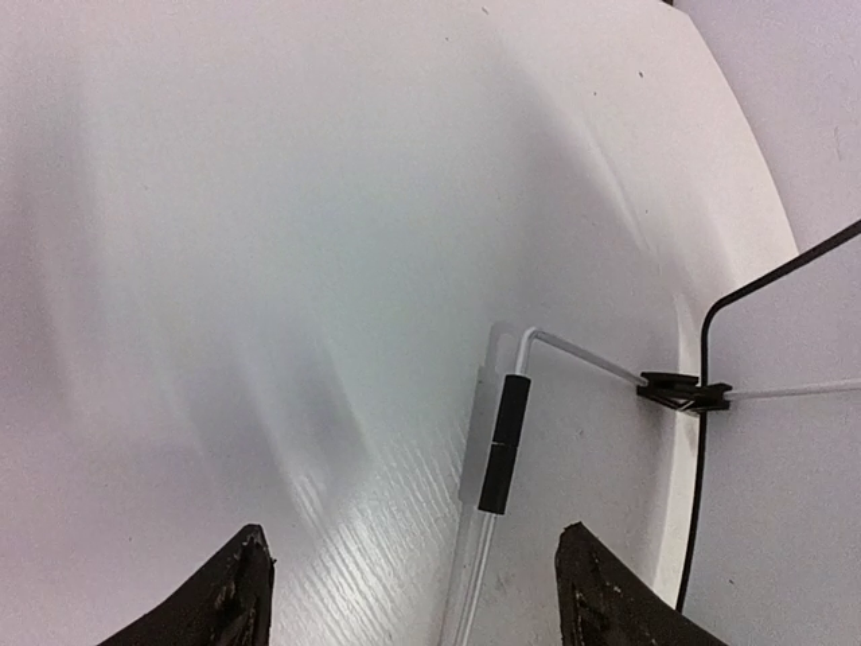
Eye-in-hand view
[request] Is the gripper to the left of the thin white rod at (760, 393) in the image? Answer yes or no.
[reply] yes
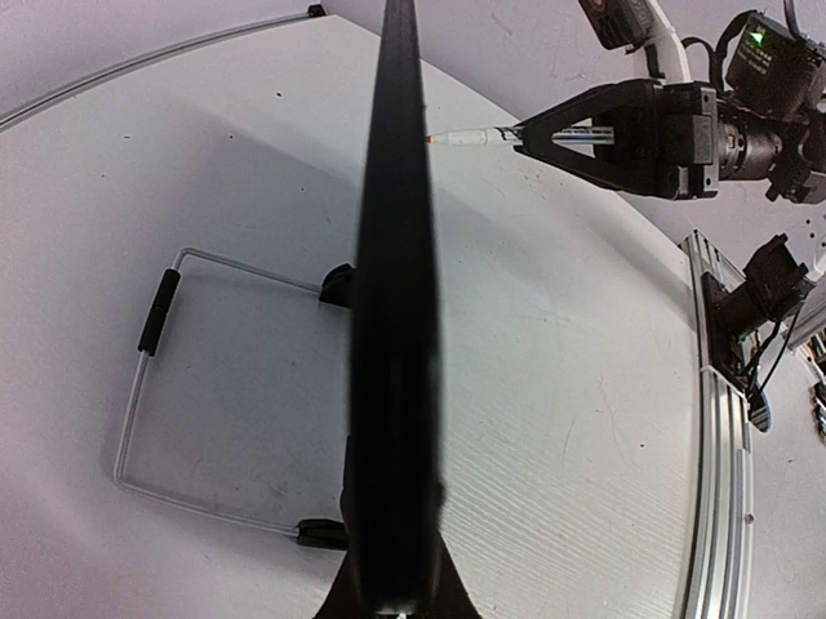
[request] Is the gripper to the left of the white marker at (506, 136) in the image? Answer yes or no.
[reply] yes
